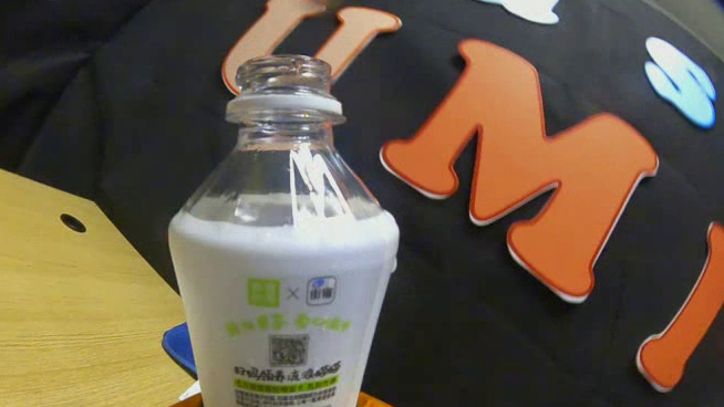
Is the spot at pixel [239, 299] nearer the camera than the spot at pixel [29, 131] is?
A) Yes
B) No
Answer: A
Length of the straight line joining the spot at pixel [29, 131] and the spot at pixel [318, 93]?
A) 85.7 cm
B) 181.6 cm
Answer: A
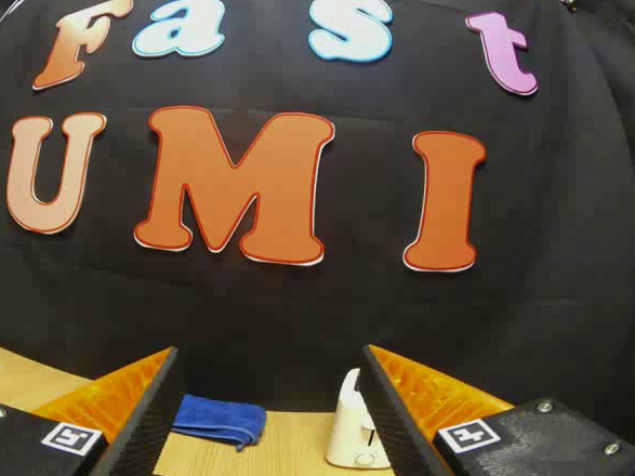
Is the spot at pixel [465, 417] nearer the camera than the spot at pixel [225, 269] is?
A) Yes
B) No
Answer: A
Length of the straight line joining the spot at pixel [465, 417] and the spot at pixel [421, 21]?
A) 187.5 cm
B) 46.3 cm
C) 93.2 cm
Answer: C
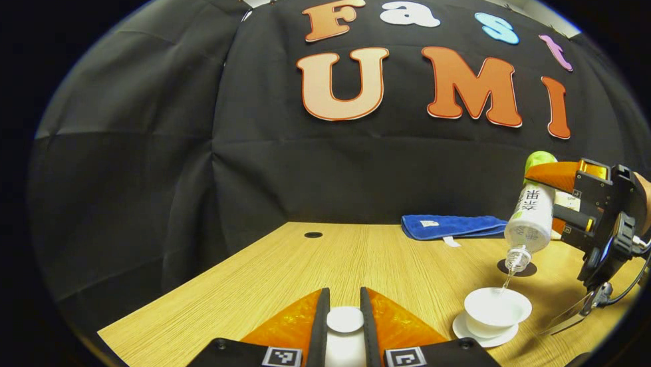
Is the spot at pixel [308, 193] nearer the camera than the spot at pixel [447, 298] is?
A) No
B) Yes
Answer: A
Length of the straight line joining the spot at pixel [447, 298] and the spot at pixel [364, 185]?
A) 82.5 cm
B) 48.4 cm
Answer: B
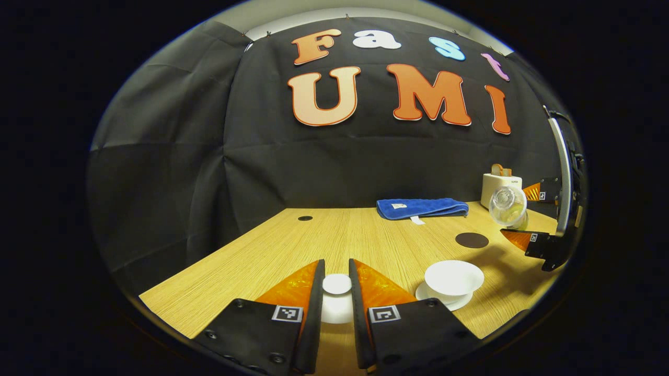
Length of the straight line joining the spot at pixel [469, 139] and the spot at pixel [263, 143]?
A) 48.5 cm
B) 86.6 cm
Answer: B
